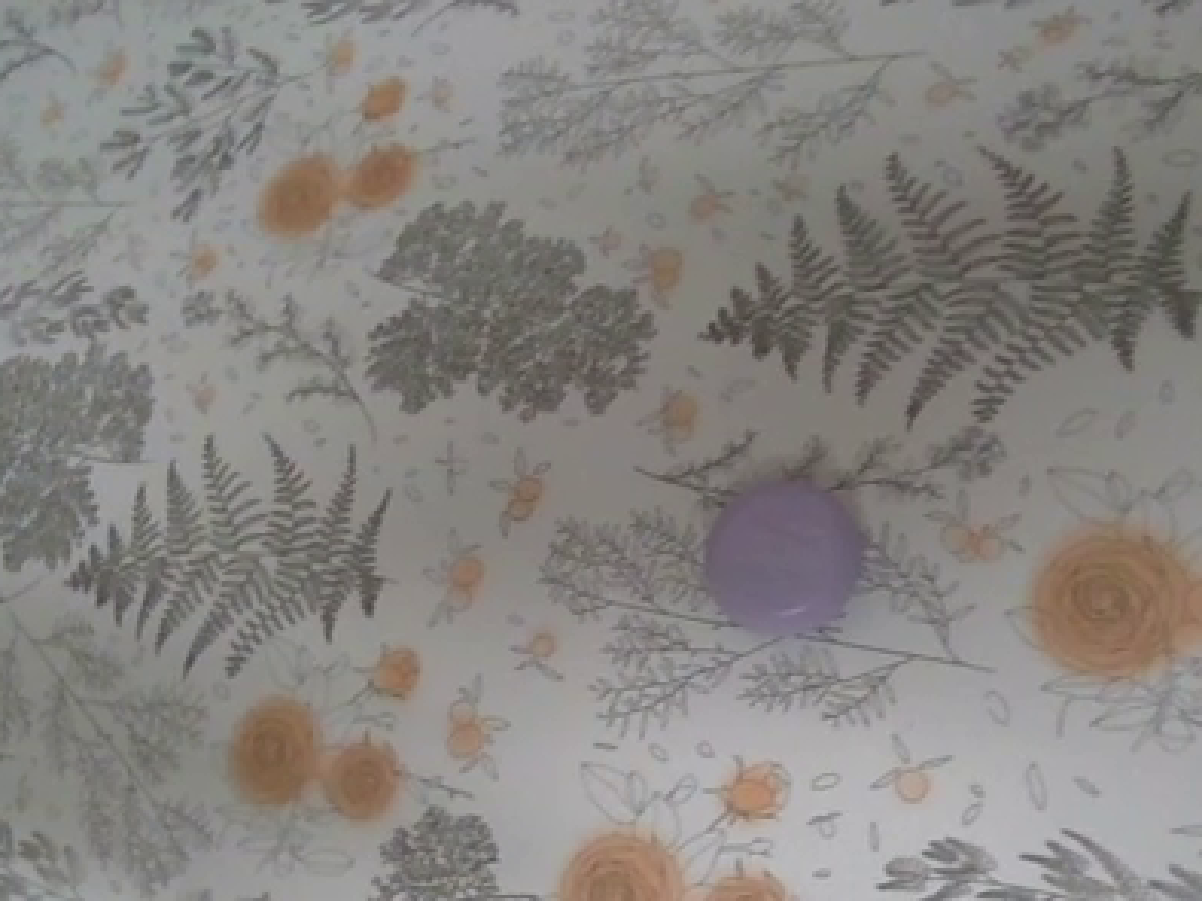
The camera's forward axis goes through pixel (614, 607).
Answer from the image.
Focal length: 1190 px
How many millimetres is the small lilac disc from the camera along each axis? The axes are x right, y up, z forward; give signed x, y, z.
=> (52, 19, 364)
